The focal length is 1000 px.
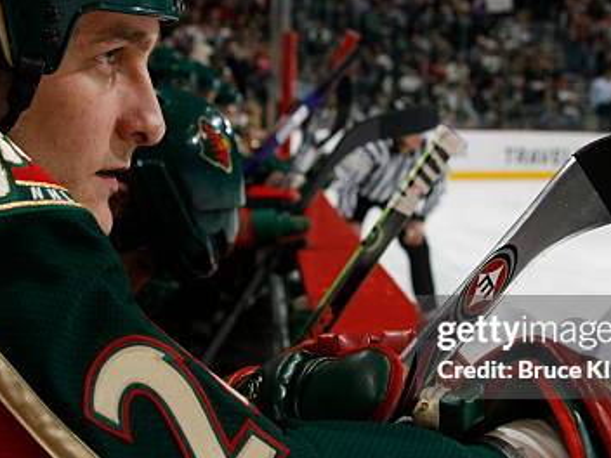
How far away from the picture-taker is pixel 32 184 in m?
0.51

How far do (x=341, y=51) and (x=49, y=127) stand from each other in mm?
4287

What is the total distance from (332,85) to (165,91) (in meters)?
2.85

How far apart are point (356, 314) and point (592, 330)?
3.41 ft

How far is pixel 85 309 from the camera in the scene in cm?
49

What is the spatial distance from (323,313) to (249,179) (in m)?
1.88

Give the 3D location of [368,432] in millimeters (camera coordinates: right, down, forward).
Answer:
(39, 126, 618)

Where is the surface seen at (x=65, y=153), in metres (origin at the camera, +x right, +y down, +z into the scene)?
(-0.19, -0.06, 0.78)

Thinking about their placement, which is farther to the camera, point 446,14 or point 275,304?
point 446,14

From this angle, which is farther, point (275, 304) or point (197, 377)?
point (275, 304)

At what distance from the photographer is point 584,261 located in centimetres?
253

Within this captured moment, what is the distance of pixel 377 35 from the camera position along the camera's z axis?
1043cm

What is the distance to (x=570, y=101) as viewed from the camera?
391 inches

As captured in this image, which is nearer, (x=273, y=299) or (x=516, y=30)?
(x=273, y=299)

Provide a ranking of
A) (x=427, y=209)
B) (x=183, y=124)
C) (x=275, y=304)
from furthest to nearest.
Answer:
1. (x=427, y=209)
2. (x=275, y=304)
3. (x=183, y=124)

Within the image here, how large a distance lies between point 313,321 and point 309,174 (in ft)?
6.10

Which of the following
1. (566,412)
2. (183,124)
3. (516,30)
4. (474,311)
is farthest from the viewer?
(516,30)

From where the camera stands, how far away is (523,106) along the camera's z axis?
31.3 feet

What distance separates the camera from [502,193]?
7361mm

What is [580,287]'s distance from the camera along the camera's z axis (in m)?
1.09

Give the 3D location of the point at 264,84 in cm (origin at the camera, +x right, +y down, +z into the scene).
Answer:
(-28, -98, 681)

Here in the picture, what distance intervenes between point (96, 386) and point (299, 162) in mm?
3716

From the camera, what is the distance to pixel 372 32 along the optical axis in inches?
408
